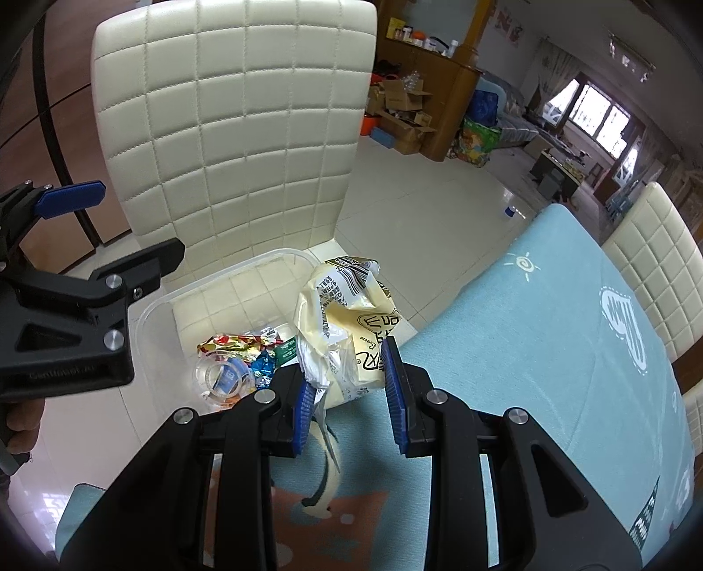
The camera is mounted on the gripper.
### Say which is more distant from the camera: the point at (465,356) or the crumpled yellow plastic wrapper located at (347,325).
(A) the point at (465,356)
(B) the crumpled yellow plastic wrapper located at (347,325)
A

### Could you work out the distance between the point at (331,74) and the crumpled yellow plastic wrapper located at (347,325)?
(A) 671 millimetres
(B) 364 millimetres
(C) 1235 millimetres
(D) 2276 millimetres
B

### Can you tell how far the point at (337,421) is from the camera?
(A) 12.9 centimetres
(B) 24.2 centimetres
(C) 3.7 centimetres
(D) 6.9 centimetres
A

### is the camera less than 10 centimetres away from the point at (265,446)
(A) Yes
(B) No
A

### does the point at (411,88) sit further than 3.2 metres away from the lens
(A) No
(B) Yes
A

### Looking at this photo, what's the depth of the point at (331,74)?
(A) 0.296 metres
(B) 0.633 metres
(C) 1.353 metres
A

